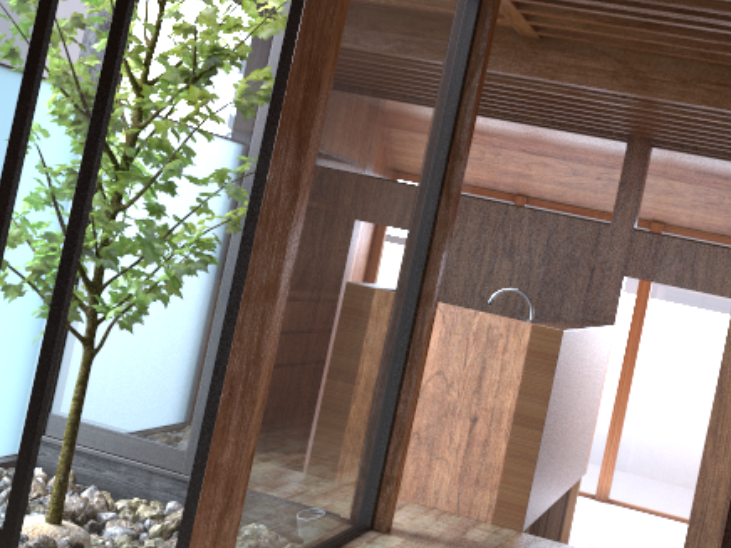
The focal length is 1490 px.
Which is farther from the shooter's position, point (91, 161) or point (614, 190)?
point (614, 190)

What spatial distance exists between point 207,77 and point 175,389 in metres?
1.71

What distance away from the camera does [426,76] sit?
5.61 m

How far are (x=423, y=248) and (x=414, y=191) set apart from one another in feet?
1.24

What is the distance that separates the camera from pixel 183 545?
425 cm

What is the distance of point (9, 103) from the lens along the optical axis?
14.4ft

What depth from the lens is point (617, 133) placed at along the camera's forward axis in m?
9.31

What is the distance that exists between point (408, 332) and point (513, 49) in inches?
75.8

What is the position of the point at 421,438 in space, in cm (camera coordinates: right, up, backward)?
(26, -76, -703)

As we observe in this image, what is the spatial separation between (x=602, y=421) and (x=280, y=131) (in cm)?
775

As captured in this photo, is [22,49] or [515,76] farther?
[515,76]

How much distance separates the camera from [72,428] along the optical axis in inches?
215

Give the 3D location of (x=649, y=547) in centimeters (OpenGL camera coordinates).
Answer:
(183, -175, -992)

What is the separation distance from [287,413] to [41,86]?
1.30 m

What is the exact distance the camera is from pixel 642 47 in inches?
277

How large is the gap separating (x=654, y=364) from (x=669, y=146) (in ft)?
8.62

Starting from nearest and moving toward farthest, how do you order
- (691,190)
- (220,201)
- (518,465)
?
(220,201) < (518,465) < (691,190)

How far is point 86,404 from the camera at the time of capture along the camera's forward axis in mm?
6563

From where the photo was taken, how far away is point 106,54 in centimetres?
436

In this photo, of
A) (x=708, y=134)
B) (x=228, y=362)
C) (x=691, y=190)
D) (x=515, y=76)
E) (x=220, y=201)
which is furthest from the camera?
(x=691, y=190)

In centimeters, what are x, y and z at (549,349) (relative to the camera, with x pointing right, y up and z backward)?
(83, -34, -689)

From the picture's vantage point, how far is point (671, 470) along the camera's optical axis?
11.4 metres
